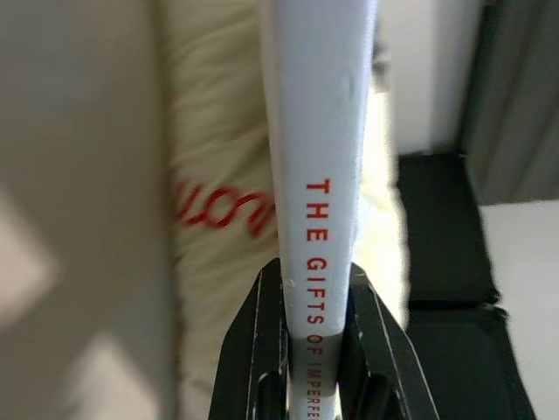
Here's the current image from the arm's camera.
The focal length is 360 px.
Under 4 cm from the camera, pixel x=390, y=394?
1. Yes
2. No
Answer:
2
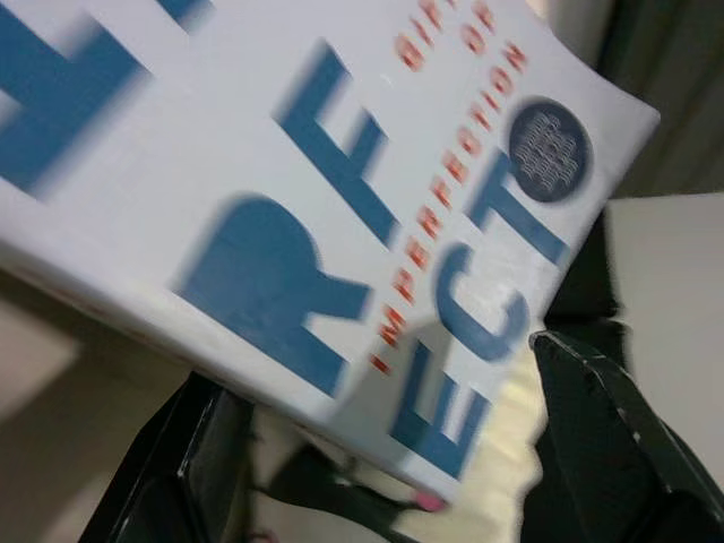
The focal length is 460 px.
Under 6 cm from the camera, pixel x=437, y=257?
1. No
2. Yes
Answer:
1
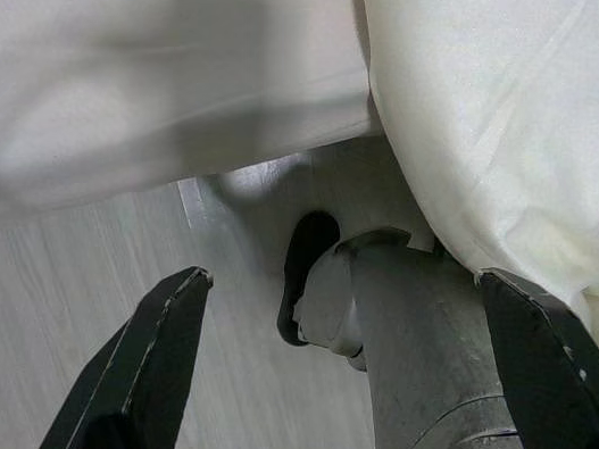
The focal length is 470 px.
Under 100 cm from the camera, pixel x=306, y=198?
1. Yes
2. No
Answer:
1
